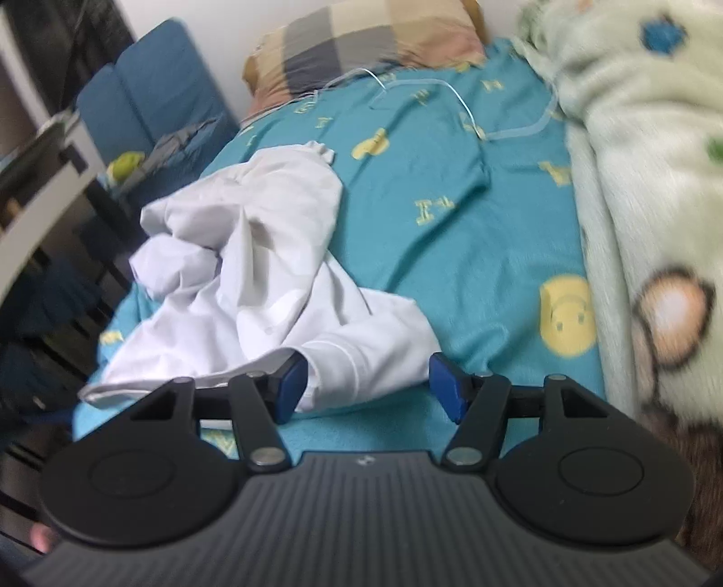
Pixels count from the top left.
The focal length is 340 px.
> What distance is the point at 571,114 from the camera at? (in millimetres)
about 274 millimetres
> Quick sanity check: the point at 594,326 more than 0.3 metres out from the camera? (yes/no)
no
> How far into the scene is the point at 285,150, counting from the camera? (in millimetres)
about 451 millimetres
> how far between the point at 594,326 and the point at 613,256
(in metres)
about 0.071 metres
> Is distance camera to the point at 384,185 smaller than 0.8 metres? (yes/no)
yes
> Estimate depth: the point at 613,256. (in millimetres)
about 170 millimetres
